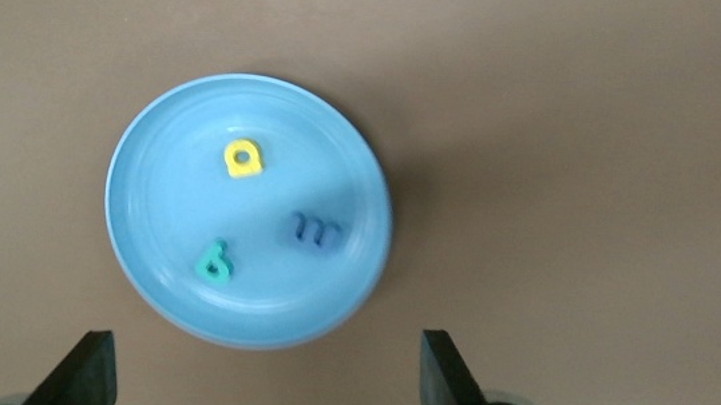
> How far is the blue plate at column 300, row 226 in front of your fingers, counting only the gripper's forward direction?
20.3 centimeters
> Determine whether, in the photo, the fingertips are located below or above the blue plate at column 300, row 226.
below
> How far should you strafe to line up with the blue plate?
right: 0.8 centimeters
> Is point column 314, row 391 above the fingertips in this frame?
no
